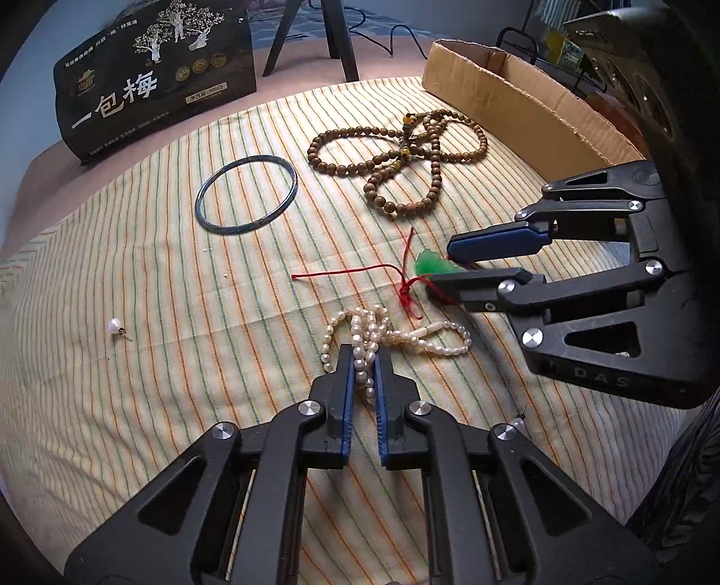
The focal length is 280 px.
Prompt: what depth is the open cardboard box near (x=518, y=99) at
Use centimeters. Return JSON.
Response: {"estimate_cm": 16.3}

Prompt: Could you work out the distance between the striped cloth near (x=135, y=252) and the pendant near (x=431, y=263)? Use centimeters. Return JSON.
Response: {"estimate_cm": 18.3}

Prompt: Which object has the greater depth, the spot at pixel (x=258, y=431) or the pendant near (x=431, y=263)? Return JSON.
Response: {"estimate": "pendant near (x=431, y=263)"}

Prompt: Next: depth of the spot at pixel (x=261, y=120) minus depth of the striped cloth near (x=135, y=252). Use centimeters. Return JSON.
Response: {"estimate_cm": 6.6}

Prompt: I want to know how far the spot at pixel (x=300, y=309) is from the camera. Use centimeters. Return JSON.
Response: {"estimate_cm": 12.9}

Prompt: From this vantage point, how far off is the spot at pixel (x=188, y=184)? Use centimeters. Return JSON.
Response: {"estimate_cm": 16.3}

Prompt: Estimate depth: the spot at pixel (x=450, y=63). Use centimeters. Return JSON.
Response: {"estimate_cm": 19.4}

